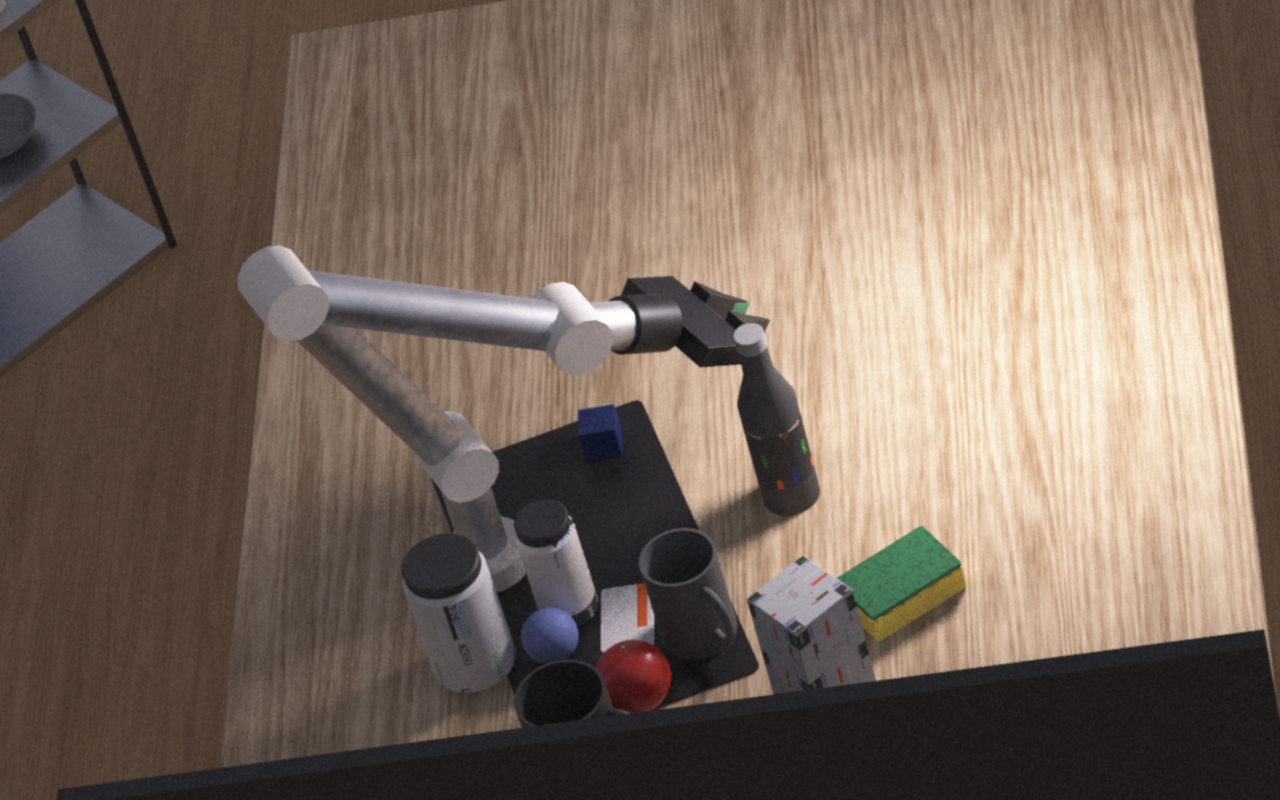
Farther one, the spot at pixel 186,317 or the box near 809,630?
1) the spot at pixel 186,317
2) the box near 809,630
1
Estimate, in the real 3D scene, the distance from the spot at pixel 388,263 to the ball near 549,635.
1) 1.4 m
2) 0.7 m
2
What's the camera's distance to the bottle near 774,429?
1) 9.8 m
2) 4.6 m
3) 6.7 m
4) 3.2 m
2
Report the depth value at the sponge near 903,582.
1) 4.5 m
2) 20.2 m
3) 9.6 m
1
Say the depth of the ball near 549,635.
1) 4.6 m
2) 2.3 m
1
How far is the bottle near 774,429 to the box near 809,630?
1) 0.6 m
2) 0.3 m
2
